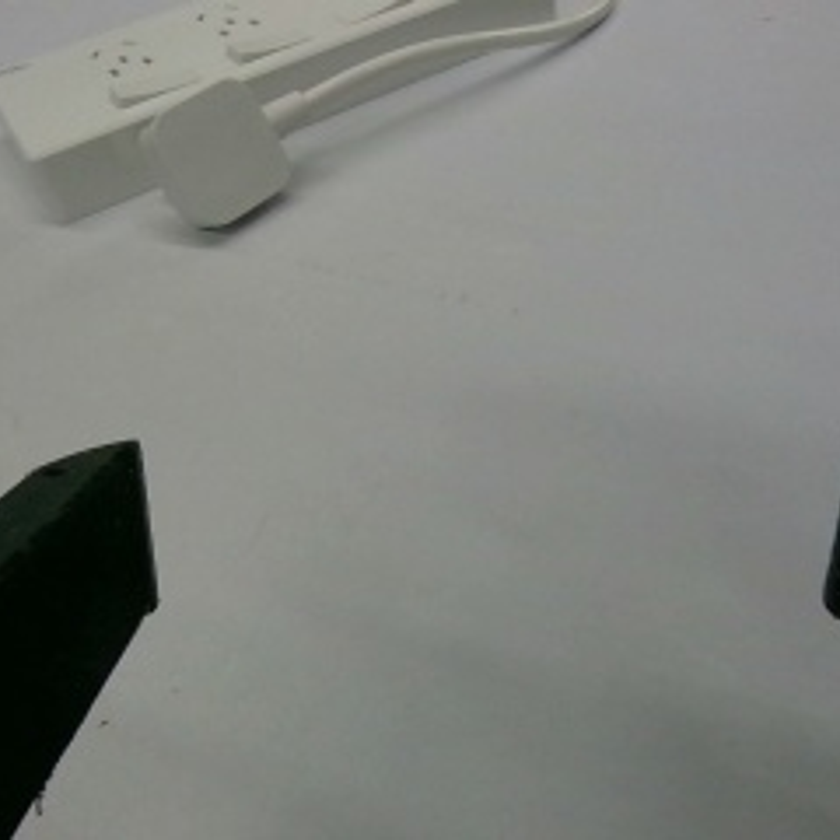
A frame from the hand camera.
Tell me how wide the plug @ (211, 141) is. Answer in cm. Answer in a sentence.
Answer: The width across the plug @ (211, 141) works out to 3.9 cm.
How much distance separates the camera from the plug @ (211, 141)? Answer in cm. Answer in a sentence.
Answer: The plug @ (211, 141) has a depth from the camera of 22.5 cm.
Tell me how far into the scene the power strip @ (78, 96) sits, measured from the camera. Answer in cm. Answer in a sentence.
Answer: In this image, the depth of the power strip @ (78, 96) is roughly 26.5 cm.
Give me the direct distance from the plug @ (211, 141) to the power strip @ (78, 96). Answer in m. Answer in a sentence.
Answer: As the crow flies, the plug @ (211, 141) to the power strip @ (78, 96) is 0.077 m.
